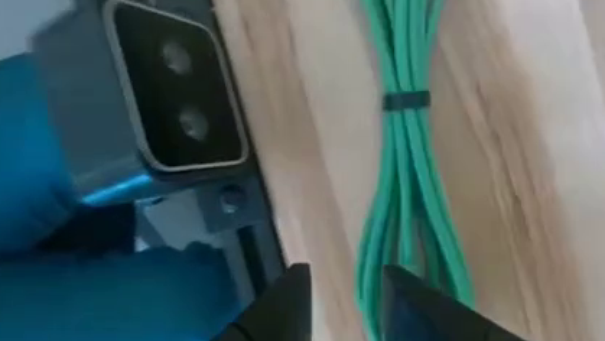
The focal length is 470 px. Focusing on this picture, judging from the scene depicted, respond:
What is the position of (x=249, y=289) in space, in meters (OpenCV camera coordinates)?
(-0.020, 0.044, 0.169)

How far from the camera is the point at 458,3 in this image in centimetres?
13.4

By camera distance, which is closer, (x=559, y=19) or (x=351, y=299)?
(x=559, y=19)

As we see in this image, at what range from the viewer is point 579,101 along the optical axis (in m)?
0.124

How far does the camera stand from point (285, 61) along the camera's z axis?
15.7 centimetres

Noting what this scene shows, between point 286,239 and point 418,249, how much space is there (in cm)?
4.7

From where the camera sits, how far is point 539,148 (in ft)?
0.424

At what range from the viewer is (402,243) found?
141 mm

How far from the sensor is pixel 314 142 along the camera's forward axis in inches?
6.14

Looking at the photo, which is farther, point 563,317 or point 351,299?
point 351,299

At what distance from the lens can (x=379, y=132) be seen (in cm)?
14.6

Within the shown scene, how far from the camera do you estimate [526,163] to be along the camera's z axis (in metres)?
0.131

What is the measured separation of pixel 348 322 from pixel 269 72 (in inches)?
3.50

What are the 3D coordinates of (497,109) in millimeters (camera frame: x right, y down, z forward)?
(55, -17, 133)

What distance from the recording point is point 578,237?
0.128 meters

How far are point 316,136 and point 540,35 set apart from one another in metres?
0.070

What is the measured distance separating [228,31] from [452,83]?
77 millimetres

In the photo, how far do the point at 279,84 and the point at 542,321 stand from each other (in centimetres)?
10.9

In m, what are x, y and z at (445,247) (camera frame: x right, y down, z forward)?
(0.041, 0.022, 0.134)

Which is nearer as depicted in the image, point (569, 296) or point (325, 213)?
point (569, 296)

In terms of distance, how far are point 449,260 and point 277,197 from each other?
6.1 centimetres
